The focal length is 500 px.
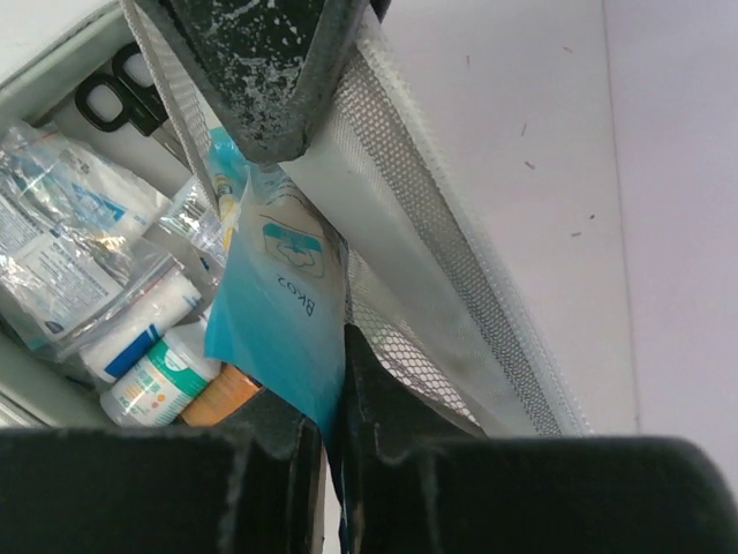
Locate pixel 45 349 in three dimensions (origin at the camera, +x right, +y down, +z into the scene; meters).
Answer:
(-0.198, 0.044, 0.290)

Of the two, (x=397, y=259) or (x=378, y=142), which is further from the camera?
(x=397, y=259)

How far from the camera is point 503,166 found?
1.540ft

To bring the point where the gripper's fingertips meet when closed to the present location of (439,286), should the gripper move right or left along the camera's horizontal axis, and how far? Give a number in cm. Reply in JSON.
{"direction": "right", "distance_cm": 2.4}

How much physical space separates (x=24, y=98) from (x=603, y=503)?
0.303 m

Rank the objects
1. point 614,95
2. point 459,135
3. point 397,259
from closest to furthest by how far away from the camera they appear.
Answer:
point 397,259, point 459,135, point 614,95

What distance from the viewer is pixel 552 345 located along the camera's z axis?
1.740ft

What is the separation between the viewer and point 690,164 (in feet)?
1.539

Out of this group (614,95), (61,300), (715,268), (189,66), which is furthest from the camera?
(614,95)

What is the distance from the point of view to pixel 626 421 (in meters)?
0.603

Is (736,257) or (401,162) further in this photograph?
(736,257)

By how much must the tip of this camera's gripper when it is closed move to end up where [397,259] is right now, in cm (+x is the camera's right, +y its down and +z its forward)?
(1.6, -2.1, -5.1)

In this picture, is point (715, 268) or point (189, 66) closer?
point (189, 66)

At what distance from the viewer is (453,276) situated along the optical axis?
0.091 m

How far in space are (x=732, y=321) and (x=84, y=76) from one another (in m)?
0.573

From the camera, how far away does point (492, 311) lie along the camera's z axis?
0.298 ft

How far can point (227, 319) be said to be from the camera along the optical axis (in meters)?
0.074

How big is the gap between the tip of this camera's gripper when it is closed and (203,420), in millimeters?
214

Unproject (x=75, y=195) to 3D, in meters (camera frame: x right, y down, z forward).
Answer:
(-0.173, -0.048, 0.282)

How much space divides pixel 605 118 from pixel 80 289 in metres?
0.508

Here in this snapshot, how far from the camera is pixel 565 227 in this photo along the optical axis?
515 millimetres

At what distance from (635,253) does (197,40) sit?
22.43 inches

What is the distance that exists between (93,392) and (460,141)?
35.0cm

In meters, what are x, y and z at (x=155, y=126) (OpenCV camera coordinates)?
(-0.140, -0.099, 0.316)

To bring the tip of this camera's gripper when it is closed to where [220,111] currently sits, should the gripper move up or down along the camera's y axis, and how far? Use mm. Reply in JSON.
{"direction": "up", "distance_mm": 43}

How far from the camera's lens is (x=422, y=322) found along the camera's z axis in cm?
11.5

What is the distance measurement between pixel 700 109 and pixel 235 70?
1.646 ft
